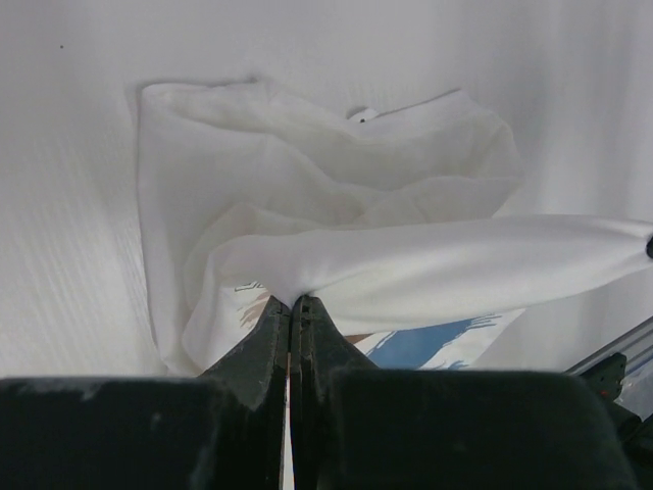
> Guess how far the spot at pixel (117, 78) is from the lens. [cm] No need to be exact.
About 22 cm.
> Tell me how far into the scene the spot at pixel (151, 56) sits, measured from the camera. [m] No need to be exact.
About 0.22 m.
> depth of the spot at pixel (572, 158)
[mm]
About 415 mm.
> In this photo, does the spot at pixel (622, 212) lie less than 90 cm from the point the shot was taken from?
Yep.
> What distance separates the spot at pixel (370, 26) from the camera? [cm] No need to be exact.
About 28 cm.
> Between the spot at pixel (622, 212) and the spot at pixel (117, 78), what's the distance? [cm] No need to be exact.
About 51 cm.
